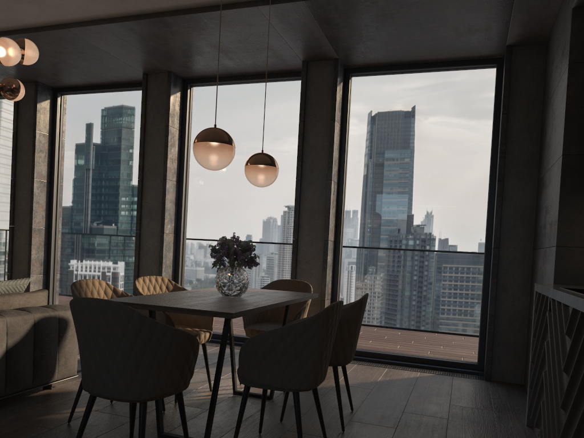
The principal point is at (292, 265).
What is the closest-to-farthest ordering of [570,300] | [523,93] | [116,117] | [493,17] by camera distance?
[570,300]
[493,17]
[523,93]
[116,117]

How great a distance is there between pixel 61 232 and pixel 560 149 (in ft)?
18.8

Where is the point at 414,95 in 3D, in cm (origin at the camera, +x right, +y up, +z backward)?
(123, 170, -503)

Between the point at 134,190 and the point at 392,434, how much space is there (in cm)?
443

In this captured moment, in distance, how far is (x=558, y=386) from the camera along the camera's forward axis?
2.36 m

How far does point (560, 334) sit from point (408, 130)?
3.14 meters

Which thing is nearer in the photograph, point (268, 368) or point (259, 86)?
point (268, 368)

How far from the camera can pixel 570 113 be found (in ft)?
10.8

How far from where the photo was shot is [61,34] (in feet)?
15.6

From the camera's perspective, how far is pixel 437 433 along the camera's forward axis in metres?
3.12

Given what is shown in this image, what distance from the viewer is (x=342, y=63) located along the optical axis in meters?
5.10

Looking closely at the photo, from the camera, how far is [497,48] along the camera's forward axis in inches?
179

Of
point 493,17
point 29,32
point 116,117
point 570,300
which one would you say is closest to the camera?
point 570,300

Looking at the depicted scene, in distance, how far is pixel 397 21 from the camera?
4.13 m

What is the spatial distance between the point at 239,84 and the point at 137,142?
1.46 m

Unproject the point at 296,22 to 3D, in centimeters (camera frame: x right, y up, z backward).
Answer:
(4, 205, -425)

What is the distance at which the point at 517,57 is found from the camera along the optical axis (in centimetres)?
448

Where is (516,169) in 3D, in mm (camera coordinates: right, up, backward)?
(2006, 852, -4491)

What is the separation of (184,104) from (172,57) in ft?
2.29

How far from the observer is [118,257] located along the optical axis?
622 cm

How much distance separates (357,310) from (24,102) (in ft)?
18.1

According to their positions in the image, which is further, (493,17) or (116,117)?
(116,117)

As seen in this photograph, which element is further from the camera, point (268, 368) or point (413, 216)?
point (413, 216)
